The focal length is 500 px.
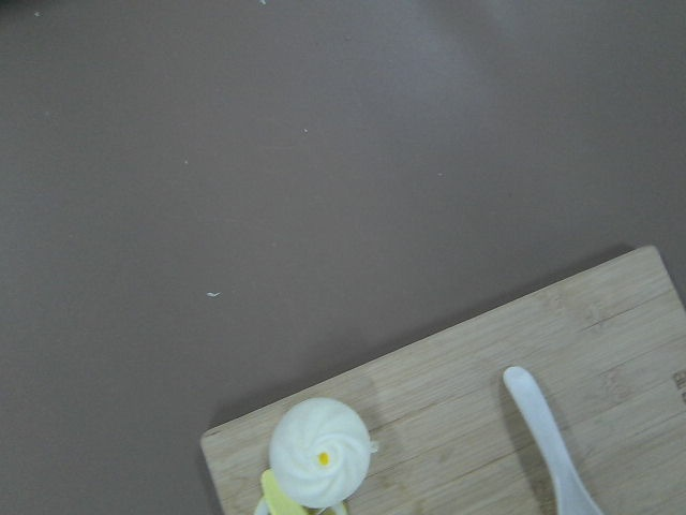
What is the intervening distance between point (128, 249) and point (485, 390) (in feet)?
0.839

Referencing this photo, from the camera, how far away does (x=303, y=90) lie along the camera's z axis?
0.365 meters

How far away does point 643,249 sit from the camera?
35.0cm

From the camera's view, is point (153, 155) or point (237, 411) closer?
point (237, 411)

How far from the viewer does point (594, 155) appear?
0.373m

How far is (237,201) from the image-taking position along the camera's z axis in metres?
0.349

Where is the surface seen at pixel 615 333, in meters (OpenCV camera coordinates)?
(0.185, 0.049, 0.338)

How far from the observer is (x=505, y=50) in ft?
1.250

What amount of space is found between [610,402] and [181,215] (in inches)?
12.40

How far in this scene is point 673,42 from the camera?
15.46 inches

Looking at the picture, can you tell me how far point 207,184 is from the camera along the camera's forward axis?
13.74 inches

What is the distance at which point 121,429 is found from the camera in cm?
31.9

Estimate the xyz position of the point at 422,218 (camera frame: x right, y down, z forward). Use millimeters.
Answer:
(57, -30, 357)

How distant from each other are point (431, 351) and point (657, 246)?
7.49 inches

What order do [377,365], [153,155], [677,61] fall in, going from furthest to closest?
1. [677,61]
2. [153,155]
3. [377,365]

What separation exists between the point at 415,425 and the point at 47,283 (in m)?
0.259

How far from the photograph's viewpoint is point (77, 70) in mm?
355

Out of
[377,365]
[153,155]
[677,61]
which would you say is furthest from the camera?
[677,61]

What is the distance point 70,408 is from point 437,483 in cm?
23.9

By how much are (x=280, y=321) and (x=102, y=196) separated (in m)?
0.149

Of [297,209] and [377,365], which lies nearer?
[377,365]

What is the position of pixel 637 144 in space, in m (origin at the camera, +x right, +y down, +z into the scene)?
(0.223, -0.088, 0.377)
